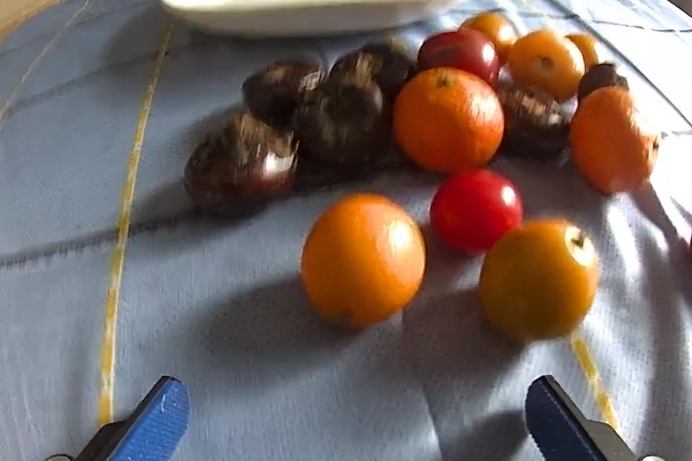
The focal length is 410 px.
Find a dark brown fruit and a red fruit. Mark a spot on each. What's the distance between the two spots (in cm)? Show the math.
Dark brown fruit: at (245, 163), depth ≈ 13.9 cm
Red fruit: at (474, 208), depth ≈ 12.8 cm
Difference across the image ≈ 8.0 cm
Depth difference = 13.9 − 12.8 = 1.1 cm
Total distance = √(difference across the image² + depth difference²) = √(8.0² + 1.1²) = 8.1 cm
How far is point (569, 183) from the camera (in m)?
0.16
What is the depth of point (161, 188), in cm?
16.4
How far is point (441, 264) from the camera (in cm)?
14.1
